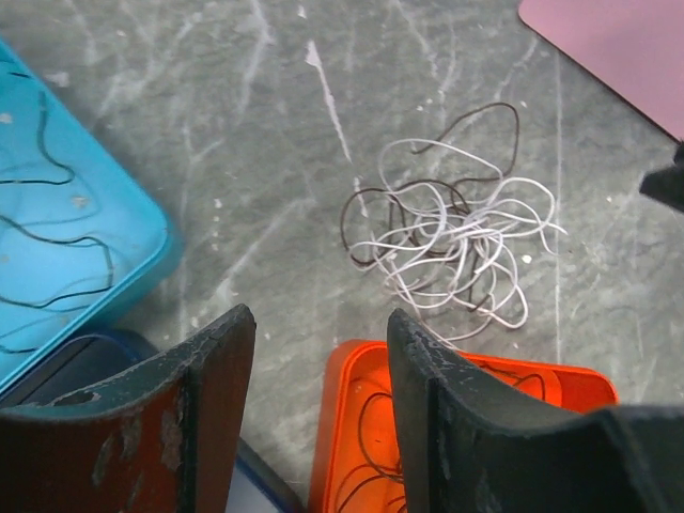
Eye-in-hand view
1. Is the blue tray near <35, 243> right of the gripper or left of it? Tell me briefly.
Left!
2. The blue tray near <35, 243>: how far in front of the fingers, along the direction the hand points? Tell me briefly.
I'd say 10.9 centimeters.
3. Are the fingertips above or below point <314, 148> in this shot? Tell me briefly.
The fingertips appear below point <314, 148> in the shot.
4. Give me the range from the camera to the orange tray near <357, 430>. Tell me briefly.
Roughly 31.5 centimeters.
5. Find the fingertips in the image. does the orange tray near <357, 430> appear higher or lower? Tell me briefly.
In the image, the orange tray near <357, 430> appears lower than the fingertips.
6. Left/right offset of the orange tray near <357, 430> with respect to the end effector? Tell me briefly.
Approximately 1.9 centimeters right.
